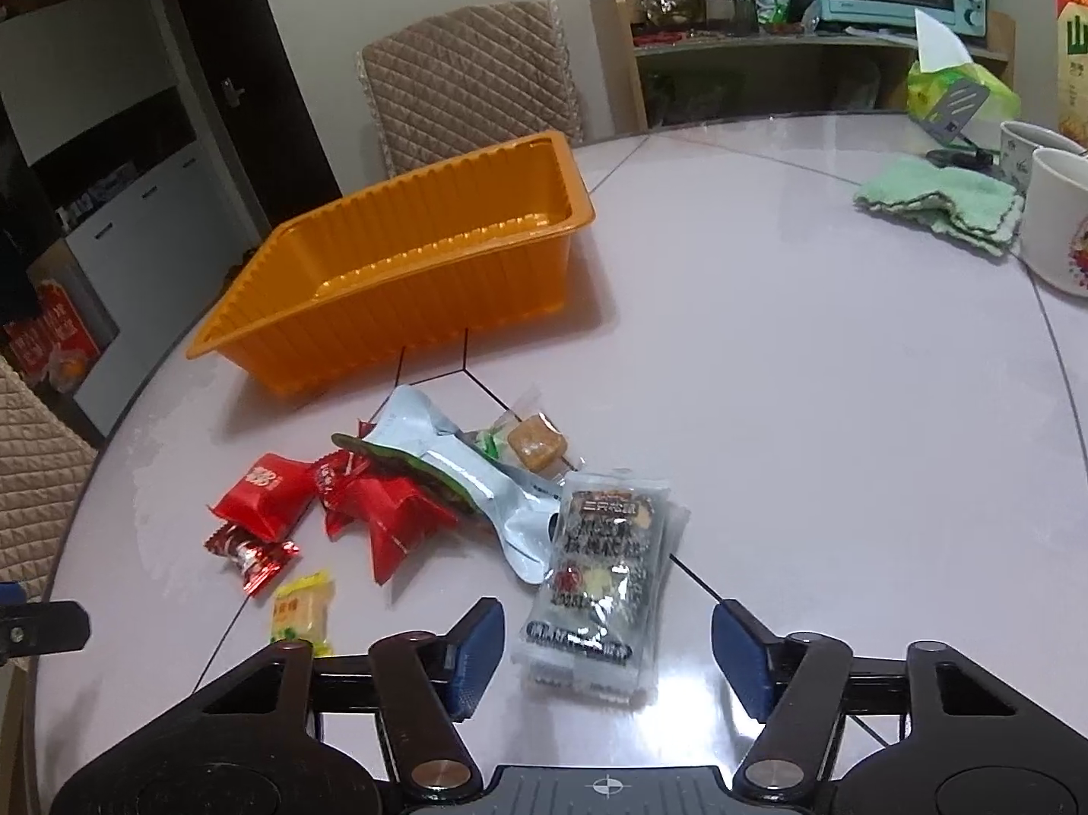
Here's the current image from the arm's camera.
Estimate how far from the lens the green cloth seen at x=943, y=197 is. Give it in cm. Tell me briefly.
Maybe 32.2 cm.
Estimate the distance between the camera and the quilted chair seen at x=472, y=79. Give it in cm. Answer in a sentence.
That's 94.5 cm.
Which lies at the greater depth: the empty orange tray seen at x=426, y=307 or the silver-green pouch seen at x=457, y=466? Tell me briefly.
Farther: the empty orange tray
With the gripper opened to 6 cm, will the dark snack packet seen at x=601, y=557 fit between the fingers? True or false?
true
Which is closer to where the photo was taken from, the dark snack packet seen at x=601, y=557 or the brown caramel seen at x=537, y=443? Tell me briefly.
The dark snack packet, I think.
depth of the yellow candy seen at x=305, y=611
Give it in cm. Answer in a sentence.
That's 21.9 cm.
